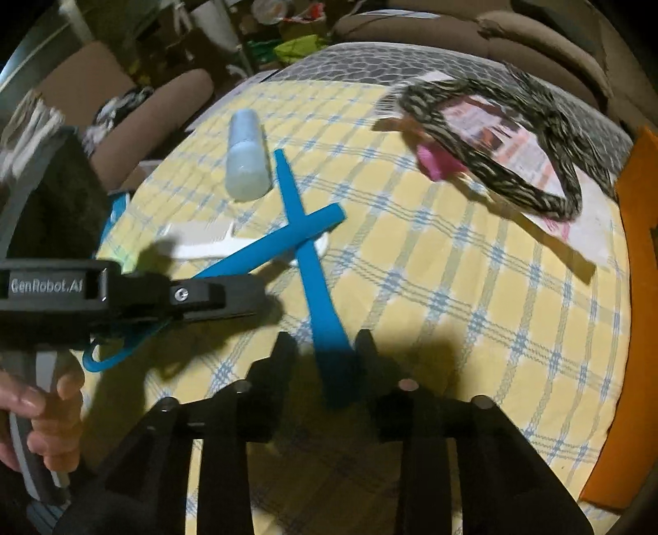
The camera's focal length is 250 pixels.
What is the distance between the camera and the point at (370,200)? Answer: 16.3 centimeters
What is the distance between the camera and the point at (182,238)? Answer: 18.7 centimeters
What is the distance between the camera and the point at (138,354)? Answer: 14.6 centimeters
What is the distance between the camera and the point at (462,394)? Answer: 10.0 centimeters
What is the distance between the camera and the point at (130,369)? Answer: 14.1 centimeters
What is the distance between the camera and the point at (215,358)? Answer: 13.5 centimeters
